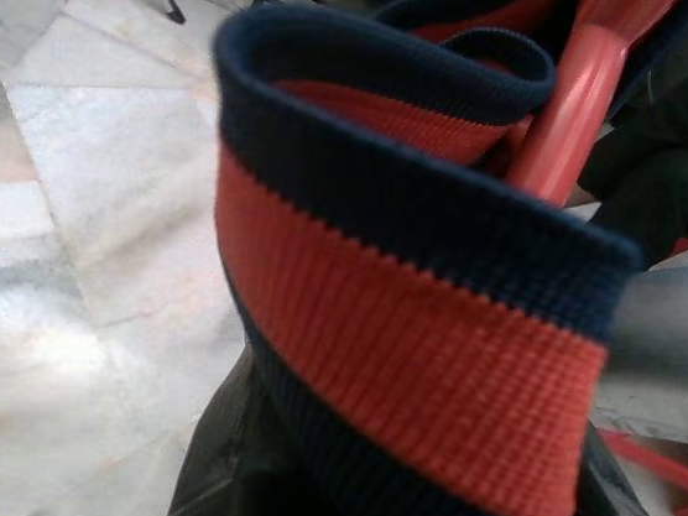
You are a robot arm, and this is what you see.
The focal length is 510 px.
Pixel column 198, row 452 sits 7 cm from the camera.
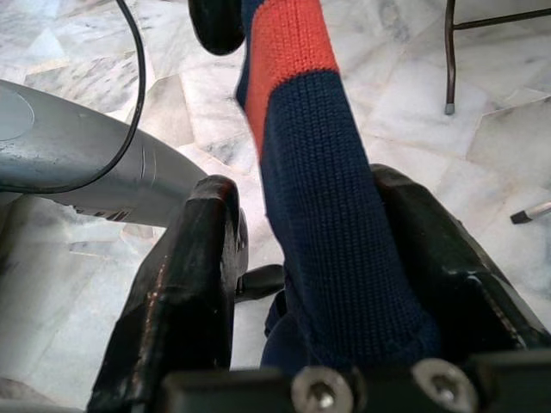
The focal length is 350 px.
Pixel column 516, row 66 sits 96 cm from the camera.
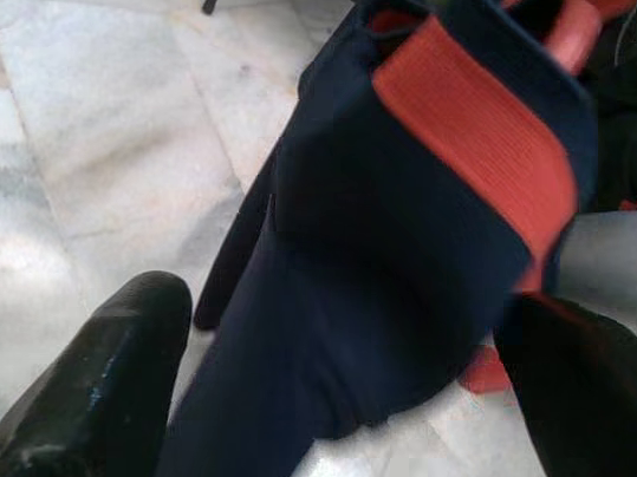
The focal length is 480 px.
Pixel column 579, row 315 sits 8 cm from the camera.
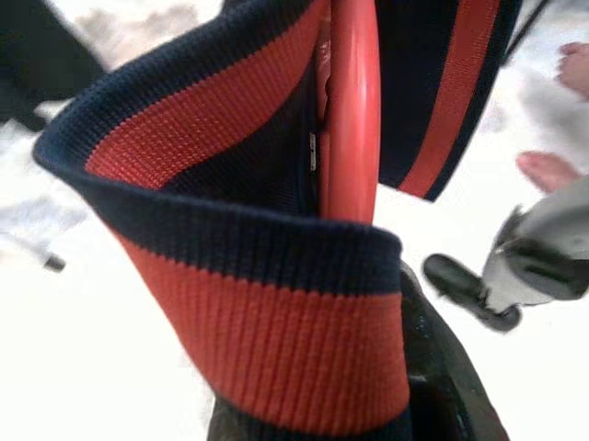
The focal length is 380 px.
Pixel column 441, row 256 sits 69 cm from the camera.
